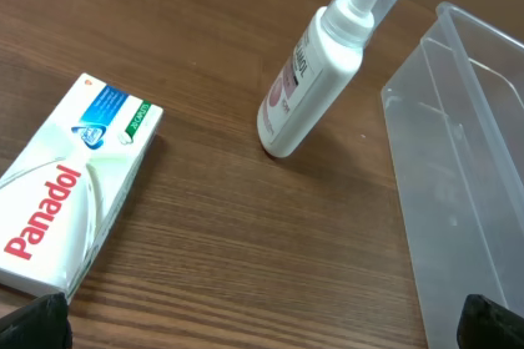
Query: Does dragging the container @ (513, 195) rightward take it away from the middle of the image?
Result: Yes
Query: Would a gripper starting at the right edge of the image have less or more risk of hitting the container @ (513, 195) than one at the left edge?
Result: More
